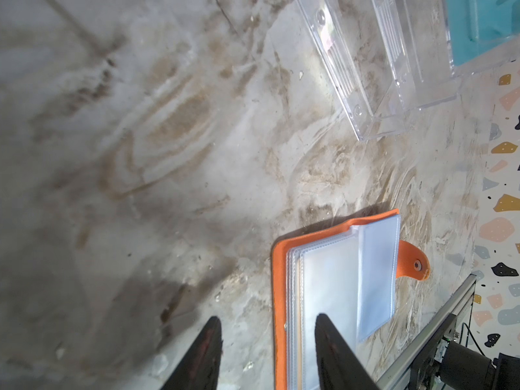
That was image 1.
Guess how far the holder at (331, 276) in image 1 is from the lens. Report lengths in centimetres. 13.8cm
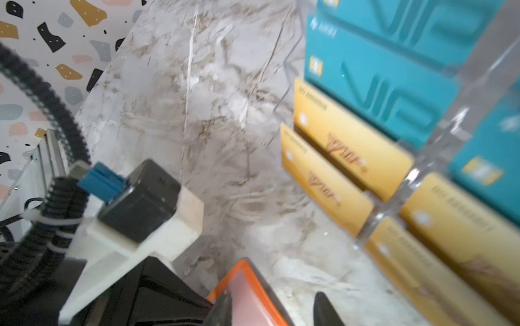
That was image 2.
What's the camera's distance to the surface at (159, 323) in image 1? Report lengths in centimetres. 9.2cm
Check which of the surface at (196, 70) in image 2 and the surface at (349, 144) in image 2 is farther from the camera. The surface at (196, 70) in image 2
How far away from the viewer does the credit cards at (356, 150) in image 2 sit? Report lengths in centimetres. 13.0cm
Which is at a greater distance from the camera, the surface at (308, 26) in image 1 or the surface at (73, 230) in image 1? The surface at (308, 26) in image 1
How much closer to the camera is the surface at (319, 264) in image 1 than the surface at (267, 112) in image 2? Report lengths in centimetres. 11.2cm
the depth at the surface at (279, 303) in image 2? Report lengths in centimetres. 18.1cm
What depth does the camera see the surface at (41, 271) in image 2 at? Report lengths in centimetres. 13.3cm
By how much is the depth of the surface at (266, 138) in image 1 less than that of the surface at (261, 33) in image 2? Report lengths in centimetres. 16.4cm
